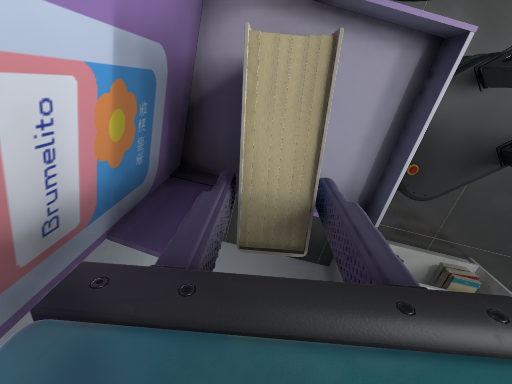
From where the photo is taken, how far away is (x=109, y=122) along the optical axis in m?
0.17

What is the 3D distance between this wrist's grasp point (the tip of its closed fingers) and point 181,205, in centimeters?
11.4

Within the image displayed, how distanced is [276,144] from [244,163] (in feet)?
0.08

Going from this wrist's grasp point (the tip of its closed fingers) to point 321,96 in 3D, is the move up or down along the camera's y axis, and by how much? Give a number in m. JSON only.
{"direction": "up", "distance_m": 0.051}

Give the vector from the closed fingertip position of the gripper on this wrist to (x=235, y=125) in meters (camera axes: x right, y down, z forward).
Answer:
(-0.043, -0.084, 0.133)

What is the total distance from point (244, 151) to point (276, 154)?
2.0 cm

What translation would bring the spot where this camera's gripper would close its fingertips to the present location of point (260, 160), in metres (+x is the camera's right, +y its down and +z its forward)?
(-0.013, -0.017, -0.045)

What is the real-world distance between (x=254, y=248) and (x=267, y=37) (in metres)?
0.13

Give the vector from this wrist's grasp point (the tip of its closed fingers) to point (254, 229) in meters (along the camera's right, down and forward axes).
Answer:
(-0.017, 0.029, -0.026)

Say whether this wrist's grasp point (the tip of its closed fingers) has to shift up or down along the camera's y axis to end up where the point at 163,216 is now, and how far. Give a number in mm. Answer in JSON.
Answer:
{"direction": "down", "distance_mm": 26}

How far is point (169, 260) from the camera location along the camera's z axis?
0.10 meters

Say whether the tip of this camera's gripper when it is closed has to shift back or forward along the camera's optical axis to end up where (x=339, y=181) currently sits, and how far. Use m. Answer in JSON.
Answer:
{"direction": "forward", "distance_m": 0.156}

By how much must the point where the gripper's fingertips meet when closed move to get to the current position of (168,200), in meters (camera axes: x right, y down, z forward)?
(-0.107, 0.012, 0.066)

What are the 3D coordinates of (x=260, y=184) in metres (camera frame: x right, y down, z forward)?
(0.003, -0.005, 0.169)

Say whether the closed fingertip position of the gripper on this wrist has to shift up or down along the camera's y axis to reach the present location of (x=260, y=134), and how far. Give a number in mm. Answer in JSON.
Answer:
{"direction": "up", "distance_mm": 32}

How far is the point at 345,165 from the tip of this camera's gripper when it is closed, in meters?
0.18

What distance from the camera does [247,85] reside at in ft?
0.48

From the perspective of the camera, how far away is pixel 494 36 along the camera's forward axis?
45.61 inches

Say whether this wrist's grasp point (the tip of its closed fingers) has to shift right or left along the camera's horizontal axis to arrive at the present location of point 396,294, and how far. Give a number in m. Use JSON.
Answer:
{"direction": "right", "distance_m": 0.024}

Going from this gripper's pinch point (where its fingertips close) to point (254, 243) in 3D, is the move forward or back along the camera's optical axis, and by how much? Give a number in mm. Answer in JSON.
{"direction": "back", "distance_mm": 21}
